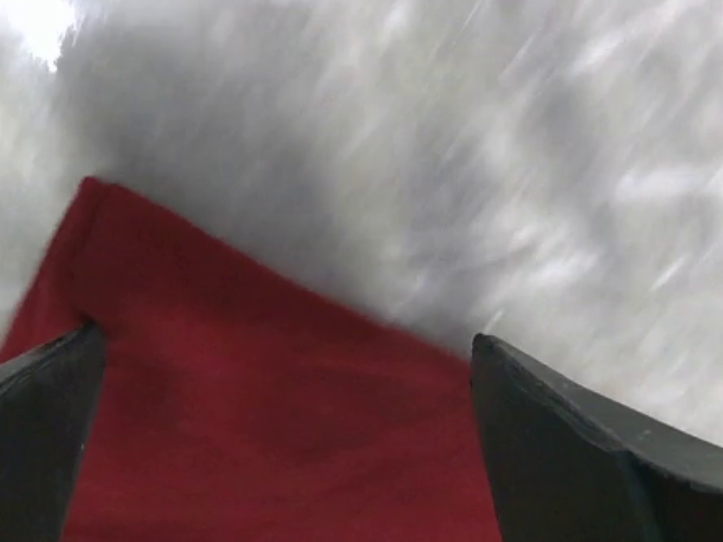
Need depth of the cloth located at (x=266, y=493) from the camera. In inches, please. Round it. 7
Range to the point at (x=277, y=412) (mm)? 177
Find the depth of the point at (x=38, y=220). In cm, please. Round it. 15
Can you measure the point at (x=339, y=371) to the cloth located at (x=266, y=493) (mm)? 47
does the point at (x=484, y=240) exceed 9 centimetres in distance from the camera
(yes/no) Yes
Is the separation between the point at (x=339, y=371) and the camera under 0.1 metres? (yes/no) No
